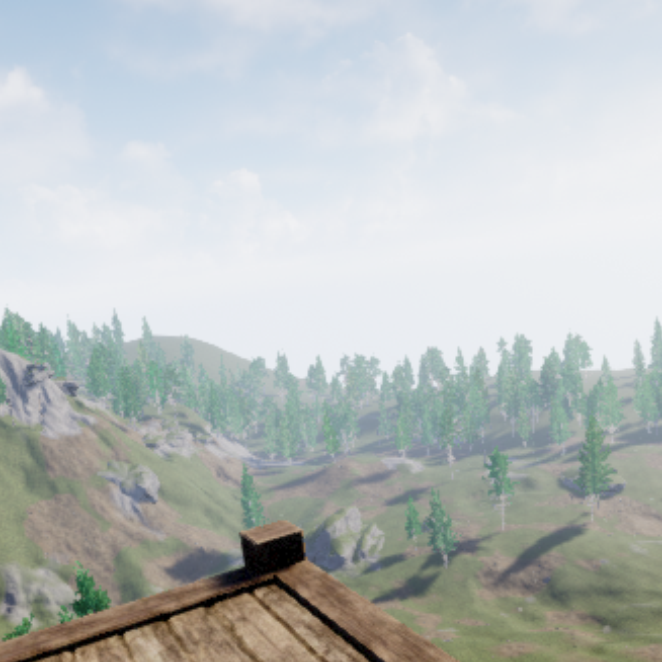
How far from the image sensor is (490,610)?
240 ft

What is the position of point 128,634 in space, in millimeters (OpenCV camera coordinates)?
(-1074, 1620, 3191)

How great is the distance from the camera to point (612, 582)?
74245 mm

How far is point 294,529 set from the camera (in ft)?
12.5

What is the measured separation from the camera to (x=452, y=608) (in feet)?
240

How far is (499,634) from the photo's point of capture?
2562 inches

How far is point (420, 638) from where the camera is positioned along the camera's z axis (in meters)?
2.75

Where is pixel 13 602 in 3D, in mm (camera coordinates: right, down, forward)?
(-38410, 33037, 72890)

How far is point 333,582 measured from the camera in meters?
3.45

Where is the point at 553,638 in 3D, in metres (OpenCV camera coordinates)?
(22.43, 31.42, 62.15)

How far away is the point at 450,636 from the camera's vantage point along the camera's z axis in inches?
2542

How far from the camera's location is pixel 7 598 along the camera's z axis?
240 feet
